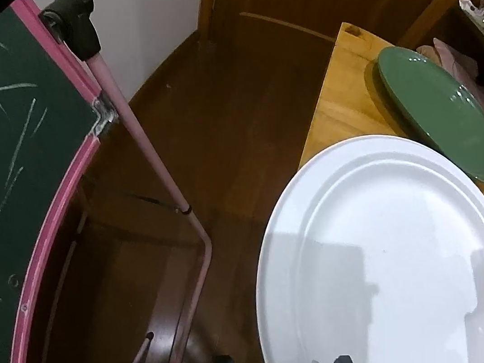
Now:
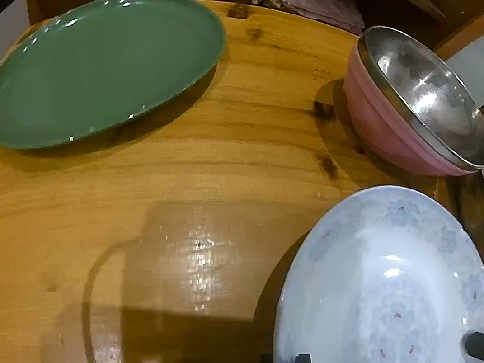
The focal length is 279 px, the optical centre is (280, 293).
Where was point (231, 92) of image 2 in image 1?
out of view
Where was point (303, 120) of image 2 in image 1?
out of view
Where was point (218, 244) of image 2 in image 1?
out of view
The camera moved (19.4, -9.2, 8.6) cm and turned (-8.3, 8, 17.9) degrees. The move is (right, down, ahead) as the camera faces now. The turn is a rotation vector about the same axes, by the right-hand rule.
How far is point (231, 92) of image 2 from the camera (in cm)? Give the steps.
Match in image 1: out of view, so can't triangulate
Depth ≈ 14.2 cm
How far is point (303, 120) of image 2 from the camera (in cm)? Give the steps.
Match in image 1: out of view, so can't triangulate
Depth ≈ 15.9 cm
